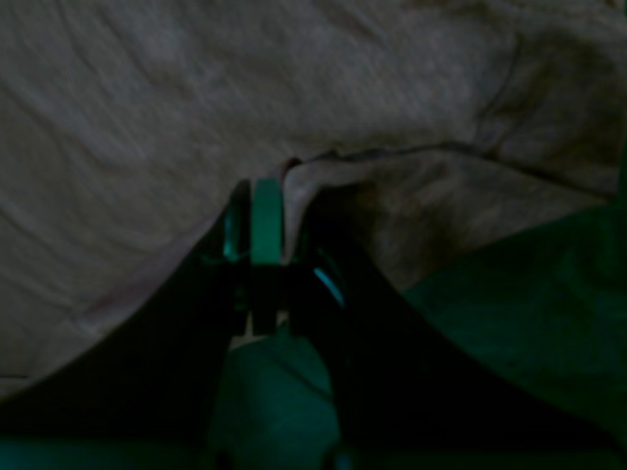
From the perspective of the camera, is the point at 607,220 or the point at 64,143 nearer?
the point at 607,220

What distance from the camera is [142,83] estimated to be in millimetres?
144

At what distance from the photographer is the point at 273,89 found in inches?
5.09

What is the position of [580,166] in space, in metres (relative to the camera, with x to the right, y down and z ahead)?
(0.076, -0.020, 0.111)

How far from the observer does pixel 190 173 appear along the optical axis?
0.154 m

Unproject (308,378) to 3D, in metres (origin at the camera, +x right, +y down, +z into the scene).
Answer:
(-0.003, 0.071, 0.178)

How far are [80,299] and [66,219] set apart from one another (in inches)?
2.20

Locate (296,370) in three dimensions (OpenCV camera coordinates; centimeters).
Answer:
(-0.9, 6.7, 17.8)

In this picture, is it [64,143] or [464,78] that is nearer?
[464,78]

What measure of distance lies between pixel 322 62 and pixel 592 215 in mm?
96

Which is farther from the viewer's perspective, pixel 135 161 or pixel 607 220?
pixel 135 161

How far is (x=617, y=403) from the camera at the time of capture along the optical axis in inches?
5.51

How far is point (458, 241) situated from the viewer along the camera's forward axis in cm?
12.3

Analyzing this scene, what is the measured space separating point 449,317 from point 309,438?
10.7 cm

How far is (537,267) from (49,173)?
0.742 feet

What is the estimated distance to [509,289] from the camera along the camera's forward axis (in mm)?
135

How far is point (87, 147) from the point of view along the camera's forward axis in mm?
164

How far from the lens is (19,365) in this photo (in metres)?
0.271

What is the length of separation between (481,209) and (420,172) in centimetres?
2.2

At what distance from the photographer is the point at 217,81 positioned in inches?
5.28

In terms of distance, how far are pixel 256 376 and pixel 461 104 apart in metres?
0.156
